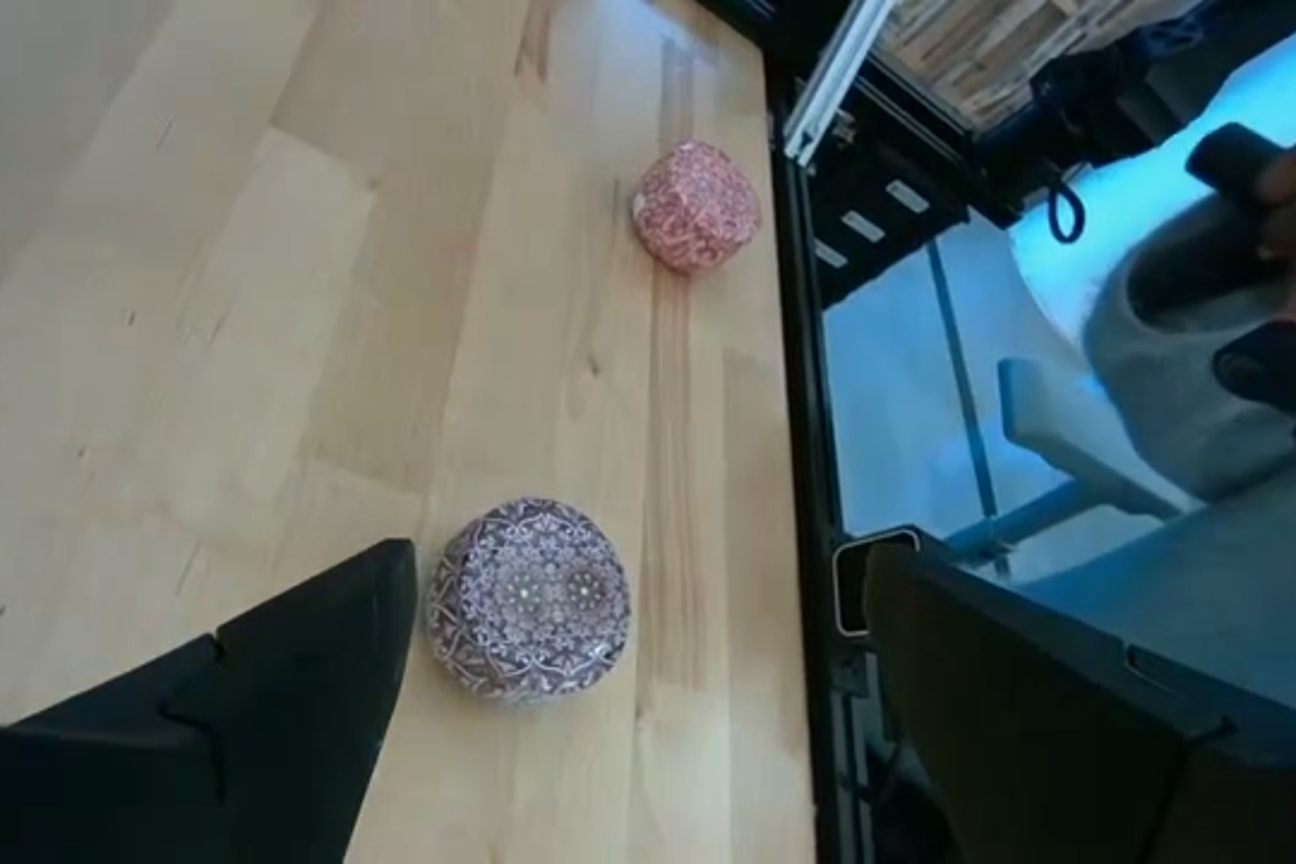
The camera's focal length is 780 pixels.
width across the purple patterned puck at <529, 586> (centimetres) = 6.6
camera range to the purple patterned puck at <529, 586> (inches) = 9.5
